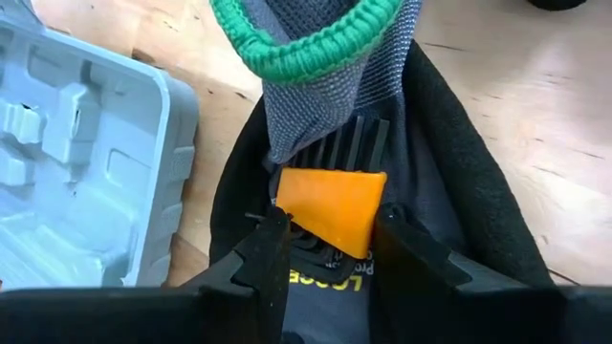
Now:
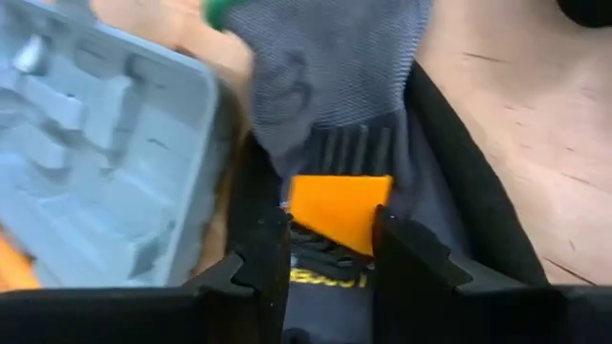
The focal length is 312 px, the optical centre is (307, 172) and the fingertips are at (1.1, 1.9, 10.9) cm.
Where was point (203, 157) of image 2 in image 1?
[162, 166]
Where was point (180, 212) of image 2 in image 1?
[143, 225]
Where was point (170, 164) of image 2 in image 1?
[134, 175]
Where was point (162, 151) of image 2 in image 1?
[125, 161]
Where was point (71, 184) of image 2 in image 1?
[34, 201]
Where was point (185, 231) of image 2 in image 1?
[148, 246]
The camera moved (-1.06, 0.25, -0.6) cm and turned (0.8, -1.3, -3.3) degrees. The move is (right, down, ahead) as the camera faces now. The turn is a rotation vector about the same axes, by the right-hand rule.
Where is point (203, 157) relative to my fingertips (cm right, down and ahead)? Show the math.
Same point in image 1: (162, 166)
Lens distortion: small
With the camera's turn undone = (162, 166) rotated by (-0.8, 1.3, 3.3) degrees = (171, 162)
Parallax in x = 171 − 203 = -32 px
Pixels from centre = 171 − 307 = -136 px
Depth = (focal length × move right − pixels from centre × move ahead) ÷ parallax = (312 × (-1.06) − (-136) × (-0.6)) ÷ (-32) = (-330.72 − 81.6) ÷ (-32) = -412.32 ÷ (-32) = 12.9 cm
Right of the camera = (x − centre x) × depth ÷ focal length = (203 − 307) × 12.9 ÷ 312 = -4.3 cm
Down from the camera = (y − centre y) × depth ÷ focal length = (157 − 172) × 12.9 ÷ 312 = -0.6 cm
From the fingertips = (right, down, depth) − fingertips = (-4.3, -0.6, 12.9) − (1.1, 1.9, 10.9) = (-5.4, -2.5, 2.0) cm
Would the fingertips close on that exact spot? no
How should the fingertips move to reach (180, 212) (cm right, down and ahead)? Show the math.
Same point in image 1: (143, 225)
Lens distortion: small
With the camera's turn undone = (143, 225) rotated by (-0.8, 1.3, 3.3) degrees = (149, 220)
Parallax in x = 149 − 180 = -31 px
Pixels from centre = 149 − 307 = -158 px
Depth = (focal length × move right − pixels from centre × move ahead) ÷ parallax = (312 × (-1.06) − (-158) × (-0.6)) ÷ (-31) = (-330.72 − 94.8) ÷ (-31) = -425.52 ÷ (-31) = 13.7 cm
Right of the camera = (x − centre x) × depth ÷ focal length = (180 − 307) × 13.7 ÷ 312 = -5.6 cm
Down from the camera = (y − centre y) × depth ÷ focal length = (212 − 172) × 13.7 ÷ 312 = 1.8 cm
From the fingertips = (right, down, depth) − fingertips = (-5.6, 1.8, 13.7) − (1.1, 1.9, 10.9) = (-6.7, -0.1, 2.8) cm
Would the fingertips close on that exact spot? no
